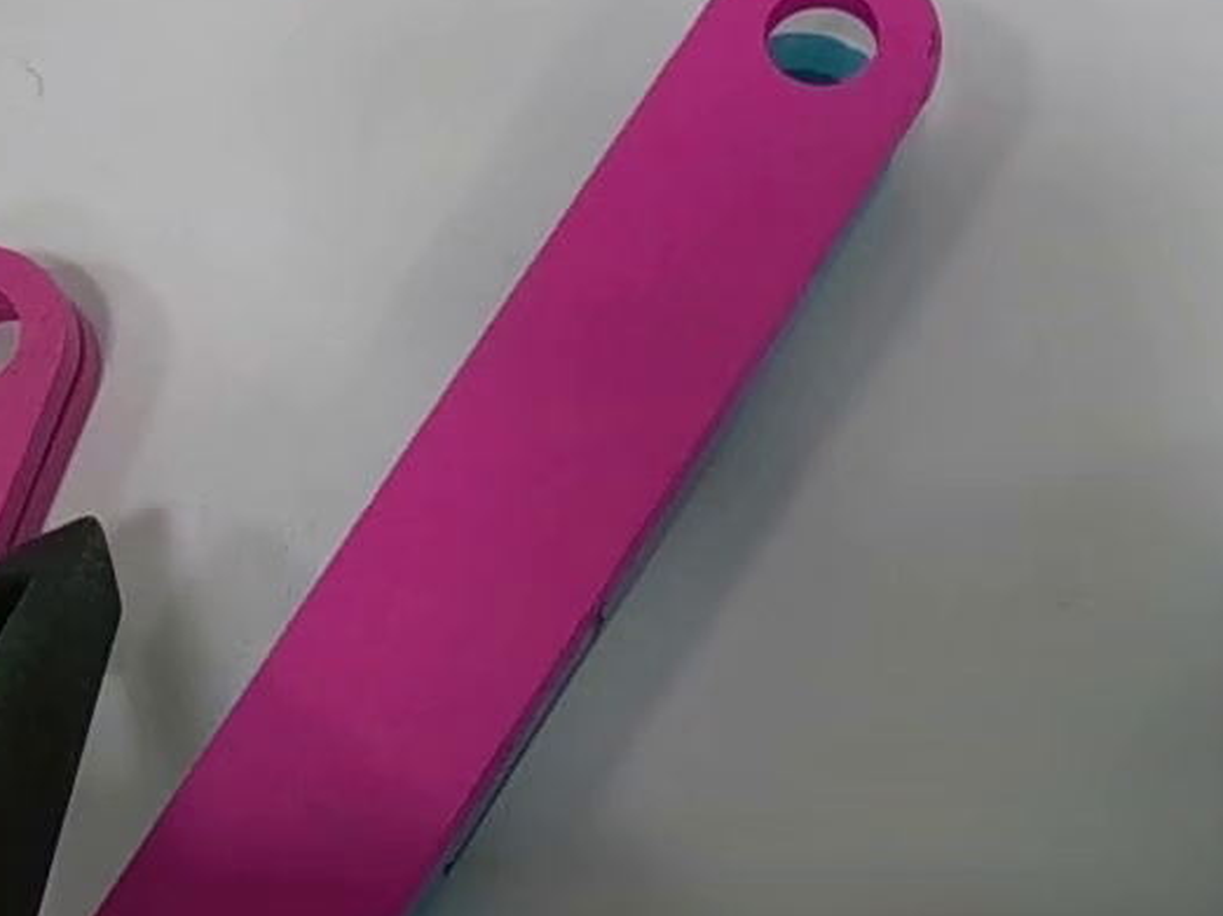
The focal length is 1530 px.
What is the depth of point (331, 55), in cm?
14.3
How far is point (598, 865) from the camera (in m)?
0.128
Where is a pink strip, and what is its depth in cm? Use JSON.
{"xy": [479, 624], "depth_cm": 11.9}
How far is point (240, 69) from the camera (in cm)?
14.4
